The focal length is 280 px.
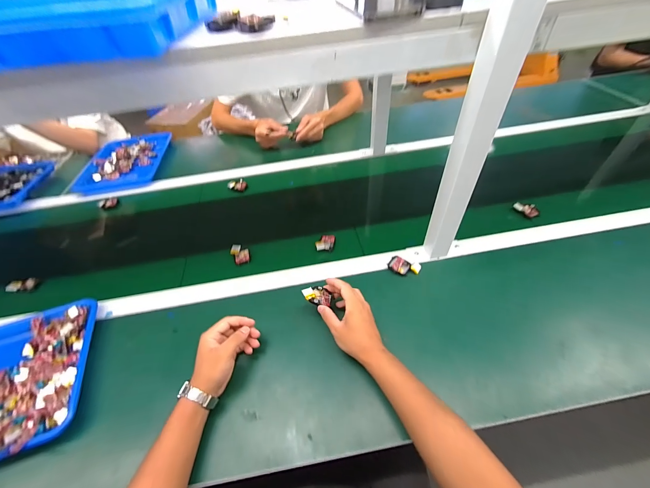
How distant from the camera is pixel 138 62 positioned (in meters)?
0.30

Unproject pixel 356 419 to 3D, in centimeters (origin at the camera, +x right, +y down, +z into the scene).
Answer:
(4.6, 26.0, 41.1)

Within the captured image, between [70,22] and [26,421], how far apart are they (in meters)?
0.54

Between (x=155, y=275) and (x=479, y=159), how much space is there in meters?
0.70

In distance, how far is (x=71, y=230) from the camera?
1.04 meters

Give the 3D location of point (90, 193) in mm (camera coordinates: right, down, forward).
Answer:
(-722, -156, 859)

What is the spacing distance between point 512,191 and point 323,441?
1.82 m

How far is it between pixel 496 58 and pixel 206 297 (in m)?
0.61

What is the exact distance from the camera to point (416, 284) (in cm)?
56.7

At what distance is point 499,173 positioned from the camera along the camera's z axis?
1701mm

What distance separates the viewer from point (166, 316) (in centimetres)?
54.7

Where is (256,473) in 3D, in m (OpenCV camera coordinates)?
(-0.095, 0.315, 0.382)

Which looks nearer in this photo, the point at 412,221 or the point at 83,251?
the point at 412,221

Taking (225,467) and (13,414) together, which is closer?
(225,467)

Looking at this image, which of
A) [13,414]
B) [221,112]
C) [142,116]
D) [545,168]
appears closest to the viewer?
[13,414]

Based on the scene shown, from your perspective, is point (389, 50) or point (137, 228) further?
point (137, 228)

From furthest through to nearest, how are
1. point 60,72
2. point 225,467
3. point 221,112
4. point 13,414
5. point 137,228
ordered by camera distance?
1. point 137,228
2. point 221,112
3. point 13,414
4. point 225,467
5. point 60,72

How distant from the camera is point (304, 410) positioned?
1.407 ft

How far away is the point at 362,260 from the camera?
60.0 cm

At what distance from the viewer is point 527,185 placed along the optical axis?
158.0cm

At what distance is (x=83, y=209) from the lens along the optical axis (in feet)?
3.40

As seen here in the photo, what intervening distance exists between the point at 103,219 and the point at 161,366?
0.89 m

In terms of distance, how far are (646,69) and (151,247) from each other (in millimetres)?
2093
